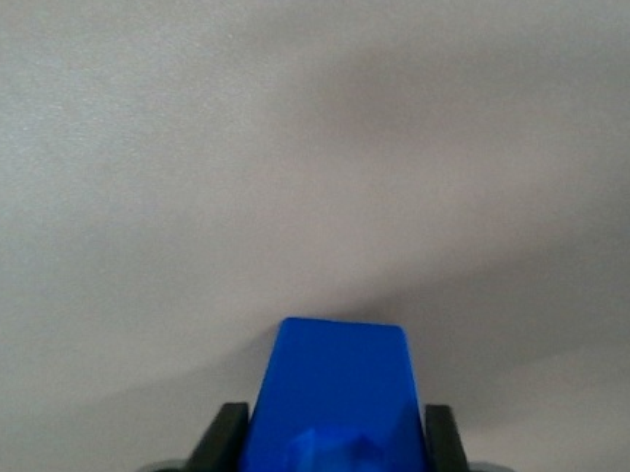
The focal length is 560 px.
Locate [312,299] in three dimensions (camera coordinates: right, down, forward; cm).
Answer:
(0.0, 2.3, 20.2)

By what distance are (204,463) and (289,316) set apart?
0.278ft

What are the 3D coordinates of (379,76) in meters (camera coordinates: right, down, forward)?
(0.021, -0.052, 0.180)

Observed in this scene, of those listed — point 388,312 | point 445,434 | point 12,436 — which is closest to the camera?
point 445,434

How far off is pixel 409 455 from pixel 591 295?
0.105 m

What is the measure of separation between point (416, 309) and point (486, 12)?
0.340 ft

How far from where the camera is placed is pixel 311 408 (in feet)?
0.485

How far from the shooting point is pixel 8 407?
220mm

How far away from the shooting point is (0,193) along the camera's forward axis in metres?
0.199

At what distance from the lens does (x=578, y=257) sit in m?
0.192

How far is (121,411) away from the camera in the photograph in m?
0.218

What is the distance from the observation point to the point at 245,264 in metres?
0.200

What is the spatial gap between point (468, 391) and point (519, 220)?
6.8cm

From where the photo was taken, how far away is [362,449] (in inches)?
5.28

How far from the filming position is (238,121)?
18.7 cm

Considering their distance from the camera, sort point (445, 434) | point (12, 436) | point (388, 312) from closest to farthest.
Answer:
point (445, 434), point (388, 312), point (12, 436)

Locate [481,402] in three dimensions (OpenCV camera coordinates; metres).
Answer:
(0.064, 0.064, 0.209)

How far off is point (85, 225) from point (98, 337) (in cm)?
4.1

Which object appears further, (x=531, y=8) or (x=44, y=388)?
(x=44, y=388)

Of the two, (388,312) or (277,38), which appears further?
(388,312)

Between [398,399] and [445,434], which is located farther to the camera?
[398,399]

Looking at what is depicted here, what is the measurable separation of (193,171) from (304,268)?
50 millimetres

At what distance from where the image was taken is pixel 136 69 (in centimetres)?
18.5
